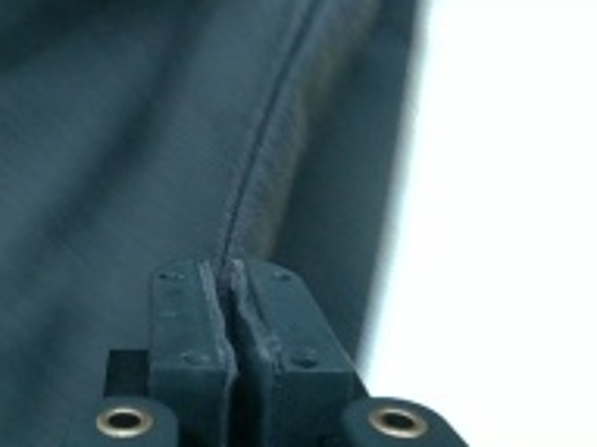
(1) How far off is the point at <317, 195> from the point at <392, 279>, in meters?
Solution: 0.036
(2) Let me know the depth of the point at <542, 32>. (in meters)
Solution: 0.322
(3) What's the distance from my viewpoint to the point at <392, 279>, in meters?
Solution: 0.226
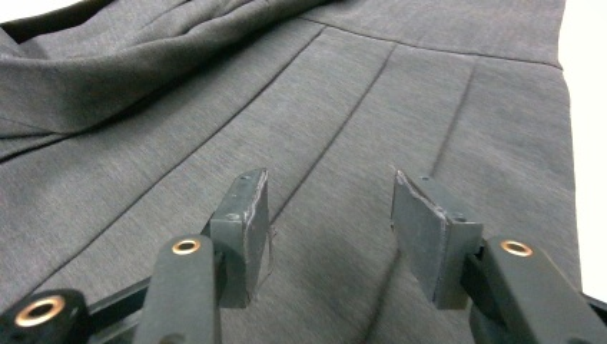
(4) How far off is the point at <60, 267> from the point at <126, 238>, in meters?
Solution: 0.029
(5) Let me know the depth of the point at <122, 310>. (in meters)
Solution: 0.061
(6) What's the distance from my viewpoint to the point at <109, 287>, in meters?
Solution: 0.128
